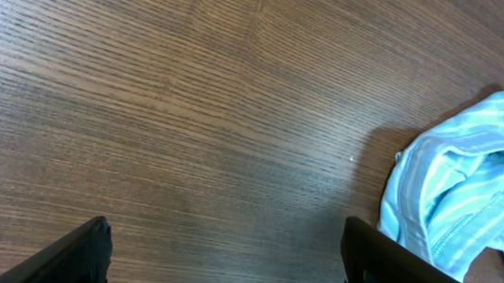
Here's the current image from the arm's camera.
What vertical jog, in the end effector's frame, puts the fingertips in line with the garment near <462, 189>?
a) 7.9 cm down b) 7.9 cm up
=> a
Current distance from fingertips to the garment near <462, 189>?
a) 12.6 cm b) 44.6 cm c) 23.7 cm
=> c
